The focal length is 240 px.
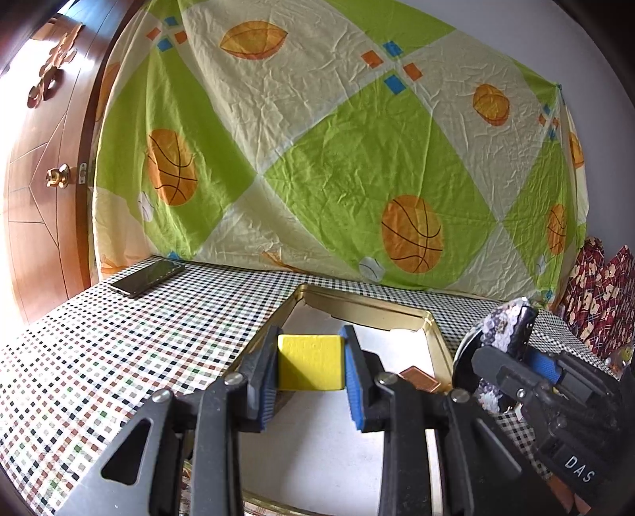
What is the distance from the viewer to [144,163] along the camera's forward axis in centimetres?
39.4

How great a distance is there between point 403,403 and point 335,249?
0.437m

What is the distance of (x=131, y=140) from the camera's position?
374 mm

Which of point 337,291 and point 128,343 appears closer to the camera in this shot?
point 128,343

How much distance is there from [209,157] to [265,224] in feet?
0.595

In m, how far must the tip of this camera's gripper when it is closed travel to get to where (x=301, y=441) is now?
0.101

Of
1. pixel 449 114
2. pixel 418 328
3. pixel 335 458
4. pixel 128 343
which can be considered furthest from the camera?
pixel 449 114

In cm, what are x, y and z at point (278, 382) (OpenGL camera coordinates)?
(-1.4, -4.8, -9.7)

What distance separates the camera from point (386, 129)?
0.392m

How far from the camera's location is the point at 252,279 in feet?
1.539

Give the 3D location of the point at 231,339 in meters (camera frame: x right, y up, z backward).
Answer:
(-0.097, -0.083, -0.279)

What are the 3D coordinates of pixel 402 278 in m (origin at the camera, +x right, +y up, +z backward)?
(0.202, -0.015, -0.506)

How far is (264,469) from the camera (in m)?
0.125

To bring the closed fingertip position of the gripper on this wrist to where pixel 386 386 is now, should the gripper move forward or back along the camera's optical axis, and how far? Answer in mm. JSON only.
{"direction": "back", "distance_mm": 56}

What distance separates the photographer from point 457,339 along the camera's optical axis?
345 mm

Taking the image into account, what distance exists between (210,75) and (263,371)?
539mm

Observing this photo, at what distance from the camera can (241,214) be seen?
1.514 ft

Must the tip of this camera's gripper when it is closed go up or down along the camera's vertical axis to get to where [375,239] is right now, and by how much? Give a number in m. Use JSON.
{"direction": "up", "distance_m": 0.097}

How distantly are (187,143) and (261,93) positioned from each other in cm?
17.5

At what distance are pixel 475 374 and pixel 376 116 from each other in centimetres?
45.0

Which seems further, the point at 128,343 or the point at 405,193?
the point at 405,193

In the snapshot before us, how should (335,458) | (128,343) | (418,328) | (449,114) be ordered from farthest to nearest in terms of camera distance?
(449,114), (418,328), (128,343), (335,458)

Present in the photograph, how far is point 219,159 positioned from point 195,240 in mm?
172

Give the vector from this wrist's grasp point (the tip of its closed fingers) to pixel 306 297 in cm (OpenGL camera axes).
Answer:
(-0.5, -0.4, -22.4)

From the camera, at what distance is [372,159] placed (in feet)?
1.348

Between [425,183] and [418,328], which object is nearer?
[418,328]

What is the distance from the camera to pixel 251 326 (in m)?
0.317
